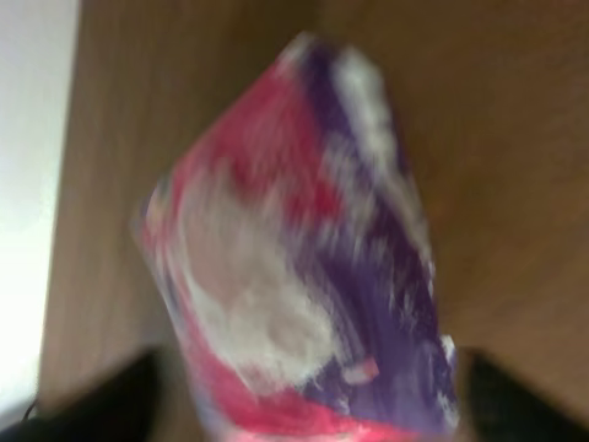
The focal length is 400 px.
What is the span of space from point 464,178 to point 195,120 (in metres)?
0.16

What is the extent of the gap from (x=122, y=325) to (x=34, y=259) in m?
0.14

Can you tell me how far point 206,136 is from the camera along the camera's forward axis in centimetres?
23.6

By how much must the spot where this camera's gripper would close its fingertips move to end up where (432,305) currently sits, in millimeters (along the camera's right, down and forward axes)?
(56, 2, 74)

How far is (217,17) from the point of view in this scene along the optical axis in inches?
8.44

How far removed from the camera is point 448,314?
6.59 inches

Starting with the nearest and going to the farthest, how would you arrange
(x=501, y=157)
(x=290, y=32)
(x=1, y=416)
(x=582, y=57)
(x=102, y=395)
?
(x=102, y=395)
(x=582, y=57)
(x=501, y=157)
(x=290, y=32)
(x=1, y=416)

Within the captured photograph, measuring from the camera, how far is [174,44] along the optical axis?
238mm

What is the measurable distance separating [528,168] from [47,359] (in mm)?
546

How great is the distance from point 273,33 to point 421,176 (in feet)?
0.34

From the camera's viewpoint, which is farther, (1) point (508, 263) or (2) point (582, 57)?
(1) point (508, 263)

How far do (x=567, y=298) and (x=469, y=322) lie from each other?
3.8 cm

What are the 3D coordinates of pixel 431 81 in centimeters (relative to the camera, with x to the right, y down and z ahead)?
(5.4, -5.5, 15.3)

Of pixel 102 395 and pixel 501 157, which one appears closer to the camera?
pixel 102 395

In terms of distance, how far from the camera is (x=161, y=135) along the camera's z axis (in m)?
0.26

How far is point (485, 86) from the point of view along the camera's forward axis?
142 mm

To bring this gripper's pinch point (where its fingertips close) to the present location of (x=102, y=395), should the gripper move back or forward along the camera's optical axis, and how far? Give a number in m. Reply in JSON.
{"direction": "back", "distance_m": 0.026}

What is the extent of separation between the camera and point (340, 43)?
173 mm

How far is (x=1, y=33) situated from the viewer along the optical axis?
27.5 centimetres

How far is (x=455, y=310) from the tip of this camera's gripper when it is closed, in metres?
0.10

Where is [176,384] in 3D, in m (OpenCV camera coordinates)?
(-0.092, 0.128, 0.314)

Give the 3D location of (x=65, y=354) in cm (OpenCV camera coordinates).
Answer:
(-25.1, 14.6, 44.5)

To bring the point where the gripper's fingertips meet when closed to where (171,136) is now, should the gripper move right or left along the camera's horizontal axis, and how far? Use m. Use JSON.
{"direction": "left", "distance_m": 0.082}

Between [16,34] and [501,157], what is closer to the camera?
[501,157]

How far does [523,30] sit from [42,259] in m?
0.46

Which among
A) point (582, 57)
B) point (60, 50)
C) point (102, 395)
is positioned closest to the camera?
point (102, 395)

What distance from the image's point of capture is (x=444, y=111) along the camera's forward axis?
15.3 centimetres
